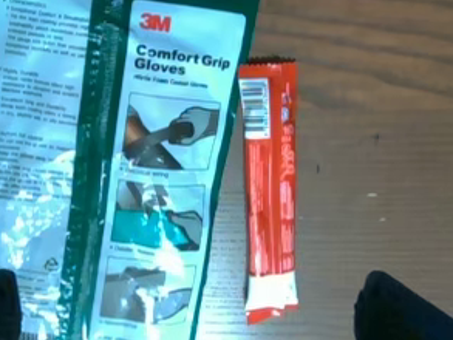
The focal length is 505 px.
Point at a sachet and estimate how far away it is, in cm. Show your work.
Pixel: (269, 183)
Endpoints: (268, 58), (268, 319)
Size in the image = 319 − 58 = 261 px
Real size ≈ 15.8 cm
Distance = focal length × real size ÷ size in the image = 505 × 15.8 ÷ 261 = 30.6 cm
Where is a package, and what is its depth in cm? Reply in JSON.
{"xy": [104, 136], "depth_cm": 26.5}
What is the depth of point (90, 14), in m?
0.25
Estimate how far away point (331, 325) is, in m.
0.32
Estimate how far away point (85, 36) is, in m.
0.26
